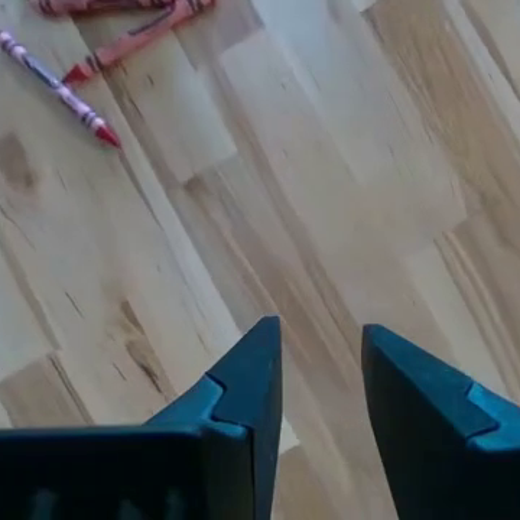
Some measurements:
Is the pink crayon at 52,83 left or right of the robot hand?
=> Left.
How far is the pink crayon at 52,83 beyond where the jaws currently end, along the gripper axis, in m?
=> 0.166 metres.
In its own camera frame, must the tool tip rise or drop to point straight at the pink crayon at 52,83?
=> Up.
